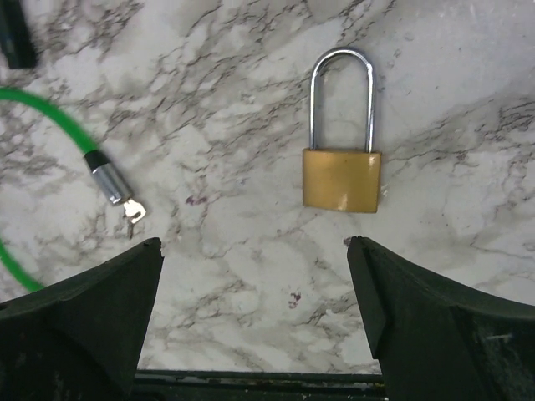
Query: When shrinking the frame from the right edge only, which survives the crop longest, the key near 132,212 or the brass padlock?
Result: The key.
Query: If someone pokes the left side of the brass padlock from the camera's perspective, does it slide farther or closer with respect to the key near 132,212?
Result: Farther.
